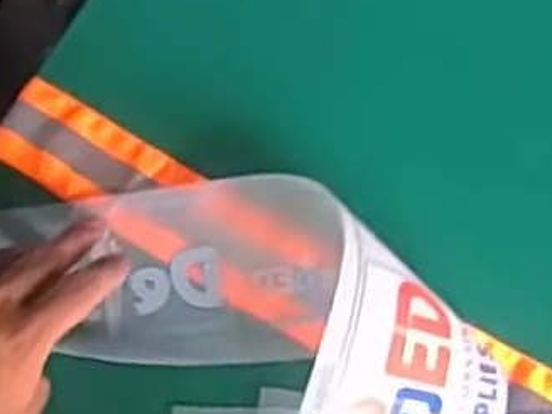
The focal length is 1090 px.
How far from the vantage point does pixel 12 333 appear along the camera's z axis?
0.47 meters

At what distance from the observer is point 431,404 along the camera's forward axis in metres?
0.51

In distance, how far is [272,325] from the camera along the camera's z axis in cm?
56.1

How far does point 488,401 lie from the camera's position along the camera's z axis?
524 millimetres

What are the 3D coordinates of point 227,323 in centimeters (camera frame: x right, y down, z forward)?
(-2.6, 6.0, 55.9)

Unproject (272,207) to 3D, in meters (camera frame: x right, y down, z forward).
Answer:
(-0.003, 0.001, 0.573)

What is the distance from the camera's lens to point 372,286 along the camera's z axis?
1.672 feet

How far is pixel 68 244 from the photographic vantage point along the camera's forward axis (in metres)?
0.53

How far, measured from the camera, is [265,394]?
544 millimetres

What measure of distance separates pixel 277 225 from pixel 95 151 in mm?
107

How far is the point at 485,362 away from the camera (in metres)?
0.53

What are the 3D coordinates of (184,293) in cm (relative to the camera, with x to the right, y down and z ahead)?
(-4.8, 4.5, 56.2)

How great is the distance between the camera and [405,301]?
0.52 m
